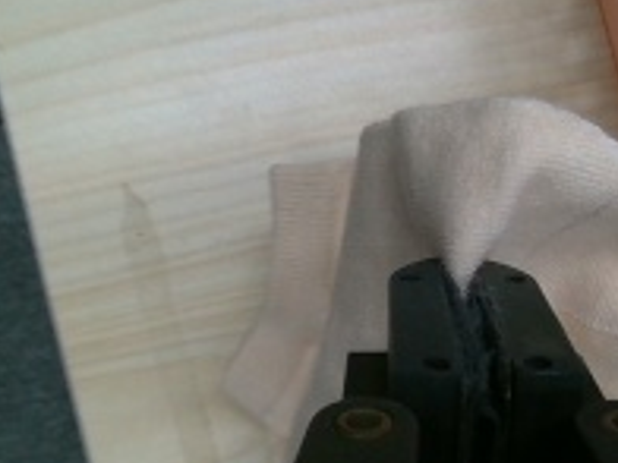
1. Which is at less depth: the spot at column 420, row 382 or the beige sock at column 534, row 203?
the spot at column 420, row 382
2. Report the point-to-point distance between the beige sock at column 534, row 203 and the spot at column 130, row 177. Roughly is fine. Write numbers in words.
thirteen centimetres
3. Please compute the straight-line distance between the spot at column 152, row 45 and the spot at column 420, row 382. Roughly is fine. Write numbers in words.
seventeen centimetres
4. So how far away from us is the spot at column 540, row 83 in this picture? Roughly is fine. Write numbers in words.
twenty-one centimetres
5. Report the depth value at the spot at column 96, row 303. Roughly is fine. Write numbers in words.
twenty-two centimetres
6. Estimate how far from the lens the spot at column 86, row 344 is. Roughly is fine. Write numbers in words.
twenty-one centimetres
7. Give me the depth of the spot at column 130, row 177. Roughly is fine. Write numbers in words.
twenty-two centimetres
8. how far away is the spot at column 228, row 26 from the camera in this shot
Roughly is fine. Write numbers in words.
twenty-two centimetres
